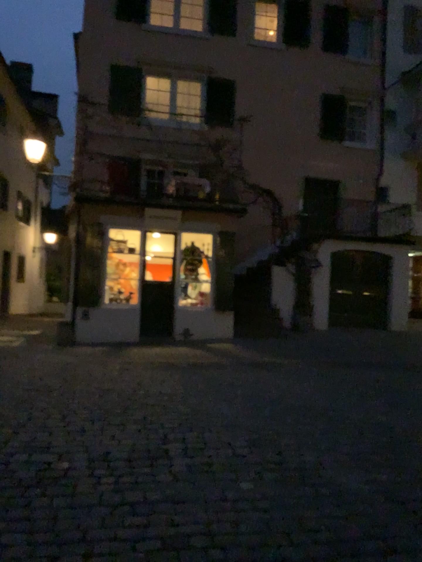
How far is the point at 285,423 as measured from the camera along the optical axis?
4.22m

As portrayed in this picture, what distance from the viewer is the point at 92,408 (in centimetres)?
464

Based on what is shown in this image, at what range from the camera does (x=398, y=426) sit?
14.0 ft

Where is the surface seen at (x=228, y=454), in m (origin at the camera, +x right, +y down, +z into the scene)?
(0.14, 1.33, 3.49)

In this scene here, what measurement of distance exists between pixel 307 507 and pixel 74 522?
1.30 metres

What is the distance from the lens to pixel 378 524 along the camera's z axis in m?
2.56

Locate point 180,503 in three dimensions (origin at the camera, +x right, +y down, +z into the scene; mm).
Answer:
(-173, 1322, 2736)

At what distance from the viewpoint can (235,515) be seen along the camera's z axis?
103 inches

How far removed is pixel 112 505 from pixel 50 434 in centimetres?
139

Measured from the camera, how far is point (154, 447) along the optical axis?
3592 millimetres

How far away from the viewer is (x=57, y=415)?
440cm

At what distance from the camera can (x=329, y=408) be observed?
4.73 m

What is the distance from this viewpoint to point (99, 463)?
3.27 metres

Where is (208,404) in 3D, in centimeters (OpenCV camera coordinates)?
(-1, 132, 483)
